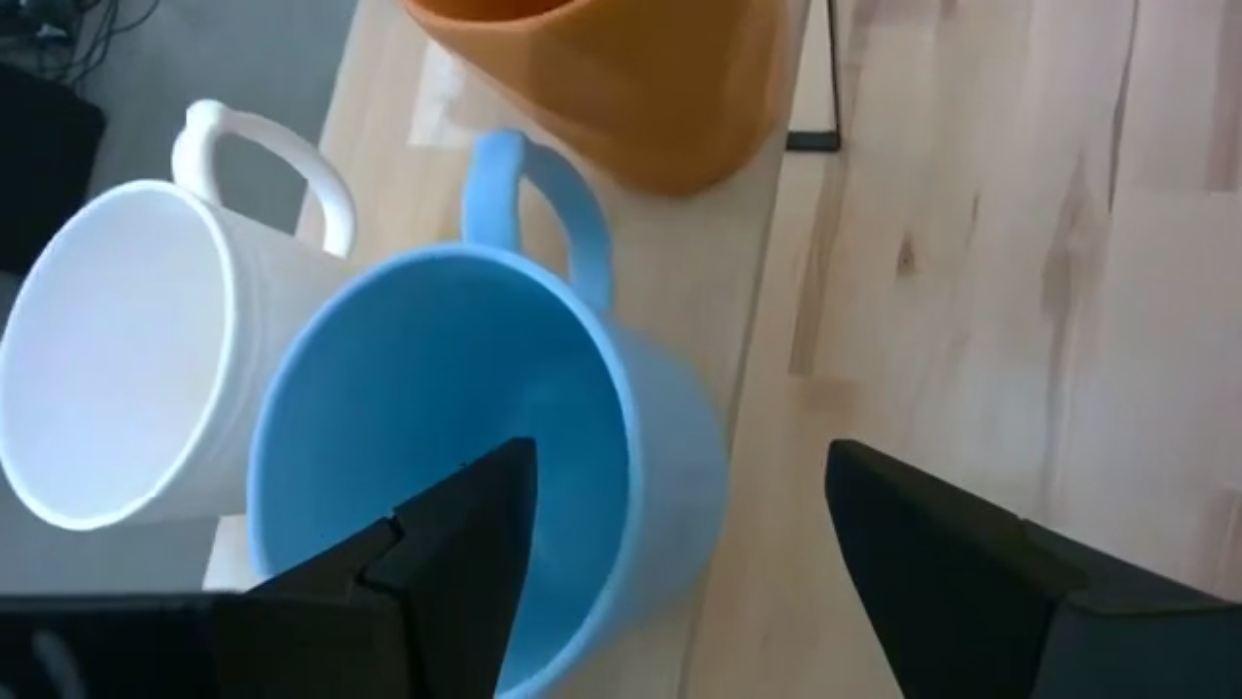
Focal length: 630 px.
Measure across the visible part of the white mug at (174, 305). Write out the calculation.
Physical size ≈ 12.2 cm
Opposite edges: (72, 528), (261, 120)
Apparent size = √((261 − 72)² + (528 − 120)²) = 450 px
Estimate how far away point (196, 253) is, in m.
0.150
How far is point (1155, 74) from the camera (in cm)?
29.1
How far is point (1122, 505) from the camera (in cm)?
26.7
